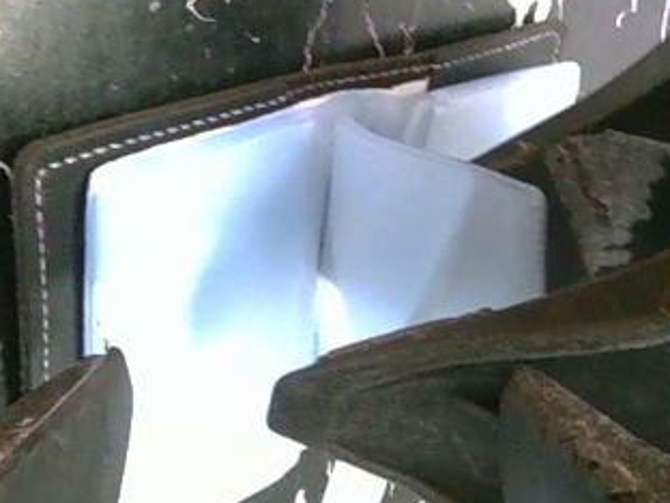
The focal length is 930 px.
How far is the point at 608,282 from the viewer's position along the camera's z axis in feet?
0.463

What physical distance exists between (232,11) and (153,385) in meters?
0.072

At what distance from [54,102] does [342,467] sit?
15.6 cm

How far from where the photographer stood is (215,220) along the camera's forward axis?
0.173m

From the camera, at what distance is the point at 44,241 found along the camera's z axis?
15.1 centimetres

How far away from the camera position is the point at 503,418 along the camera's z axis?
0.139m

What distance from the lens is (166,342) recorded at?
17.6 centimetres

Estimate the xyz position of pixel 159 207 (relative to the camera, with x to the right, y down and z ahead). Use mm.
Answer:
(-30, -8, 162)

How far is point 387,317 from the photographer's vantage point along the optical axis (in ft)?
0.641

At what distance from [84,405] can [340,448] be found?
0.060 m

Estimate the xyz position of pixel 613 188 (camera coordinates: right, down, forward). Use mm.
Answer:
(55, -12, 183)

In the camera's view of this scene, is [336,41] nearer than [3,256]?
No

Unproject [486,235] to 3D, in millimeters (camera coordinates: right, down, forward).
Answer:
(29, -3, 179)

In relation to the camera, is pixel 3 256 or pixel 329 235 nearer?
pixel 3 256

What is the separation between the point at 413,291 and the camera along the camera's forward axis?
18.9cm

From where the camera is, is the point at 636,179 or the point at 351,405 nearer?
the point at 351,405

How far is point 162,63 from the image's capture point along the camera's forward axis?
159 mm

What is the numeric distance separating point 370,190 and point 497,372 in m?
0.056

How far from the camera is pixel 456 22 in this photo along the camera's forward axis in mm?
216

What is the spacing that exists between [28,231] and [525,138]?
0.099 meters
